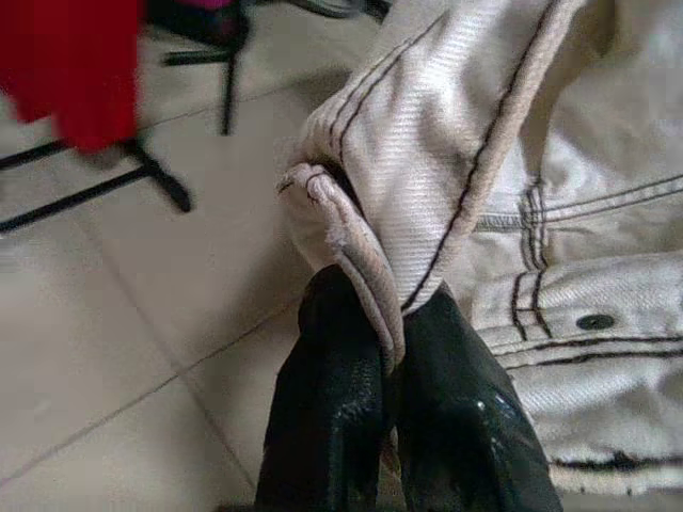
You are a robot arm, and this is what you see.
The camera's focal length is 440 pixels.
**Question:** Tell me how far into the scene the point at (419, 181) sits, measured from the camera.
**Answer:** It's roughly 0.070 meters from the lens.

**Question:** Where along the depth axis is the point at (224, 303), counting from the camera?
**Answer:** About 0.849 meters.

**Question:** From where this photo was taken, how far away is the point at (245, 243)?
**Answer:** About 0.893 meters.

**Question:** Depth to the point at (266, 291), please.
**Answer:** I'd estimate 0.872 meters.

